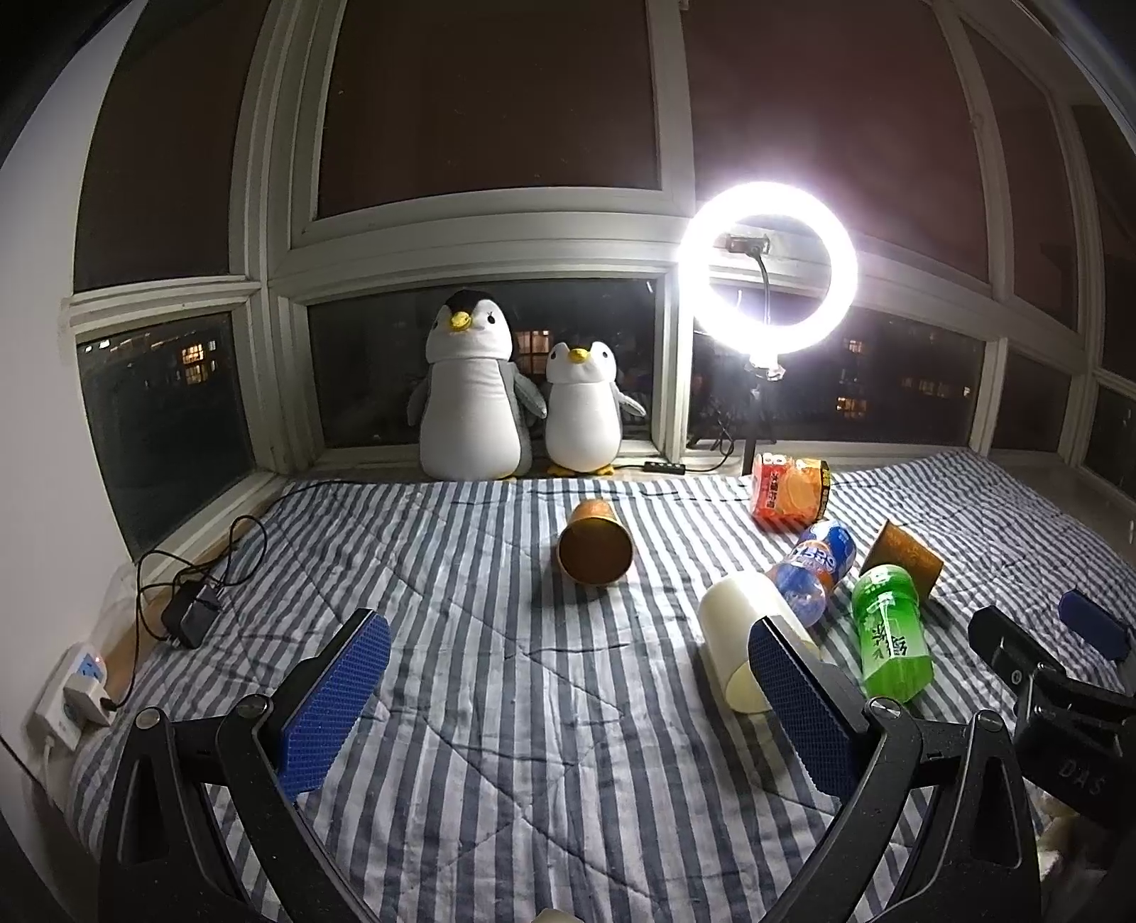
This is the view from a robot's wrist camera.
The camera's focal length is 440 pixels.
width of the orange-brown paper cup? Approx. 7.4 cm.
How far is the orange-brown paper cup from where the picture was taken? Approx. 42.5 cm.
